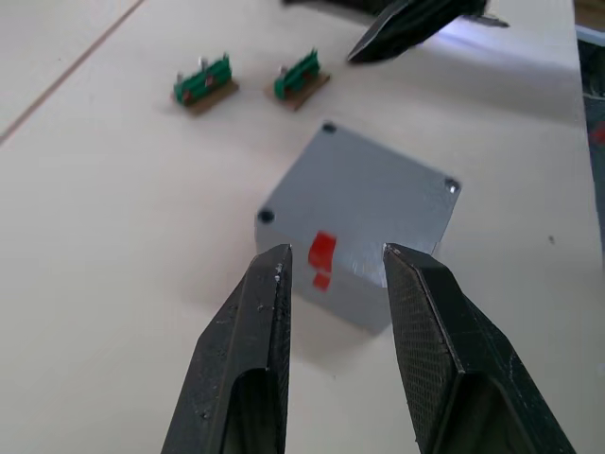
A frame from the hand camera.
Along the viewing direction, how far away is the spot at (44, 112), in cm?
25.8

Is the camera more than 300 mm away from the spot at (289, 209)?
No.

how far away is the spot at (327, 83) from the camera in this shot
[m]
0.296

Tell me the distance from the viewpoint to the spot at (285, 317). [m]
0.075

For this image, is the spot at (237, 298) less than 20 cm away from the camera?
Yes.

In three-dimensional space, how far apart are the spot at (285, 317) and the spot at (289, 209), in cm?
9.3

